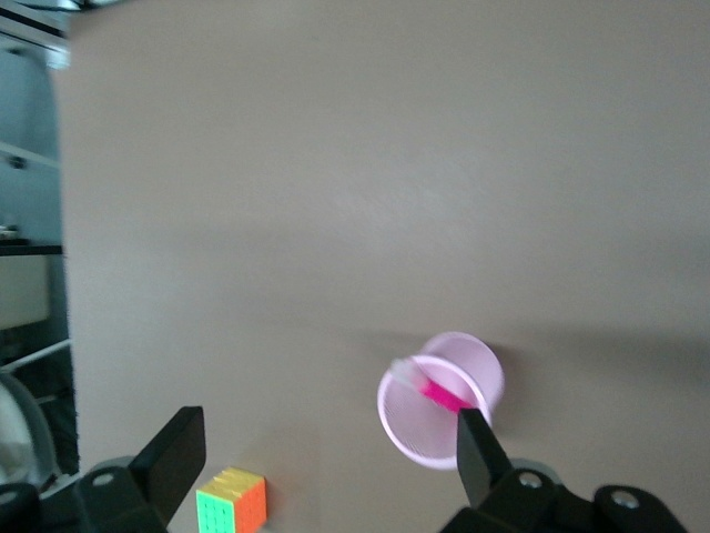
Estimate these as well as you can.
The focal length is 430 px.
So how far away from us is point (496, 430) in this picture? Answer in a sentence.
In camera coordinates, point (496, 430) has a depth of 415 mm.
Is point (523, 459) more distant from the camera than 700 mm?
no
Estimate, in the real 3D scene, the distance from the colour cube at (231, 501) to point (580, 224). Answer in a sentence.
The actual distance between the colour cube at (231, 501) and point (580, 224) is close to 484 mm.
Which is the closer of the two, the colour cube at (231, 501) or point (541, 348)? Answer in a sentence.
Measured from the camera, the closer of the colour cube at (231, 501) and point (541, 348) is point (541, 348).
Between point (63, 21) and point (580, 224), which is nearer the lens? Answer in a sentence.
For point (580, 224) versus point (63, 21), closer to the camera is point (580, 224).
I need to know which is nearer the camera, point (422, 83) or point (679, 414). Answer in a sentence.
Checking point (422, 83) against point (679, 414), the one with less depth is point (679, 414).
